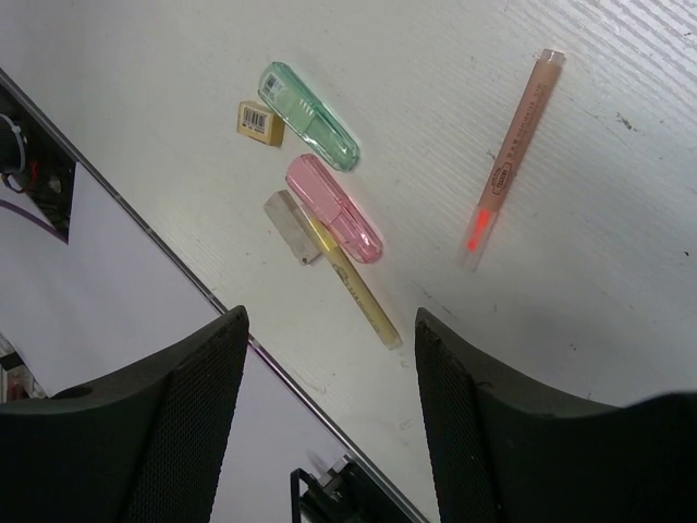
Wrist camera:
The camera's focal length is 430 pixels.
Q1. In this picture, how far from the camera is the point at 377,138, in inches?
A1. approx. 10.3 inches

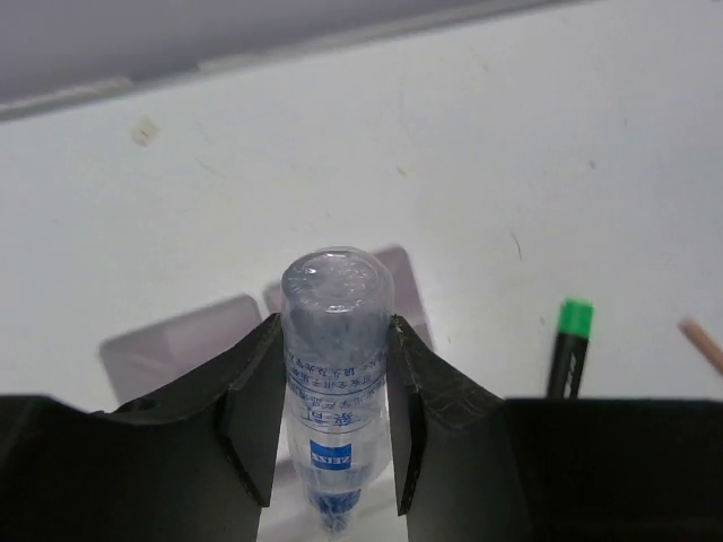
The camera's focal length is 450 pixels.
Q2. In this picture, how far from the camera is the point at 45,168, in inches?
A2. approx. 17.1 inches

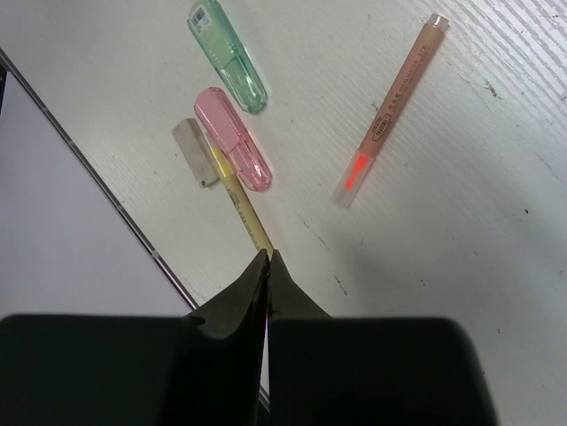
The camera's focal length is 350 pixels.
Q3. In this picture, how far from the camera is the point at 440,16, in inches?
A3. approx. 7.1 inches

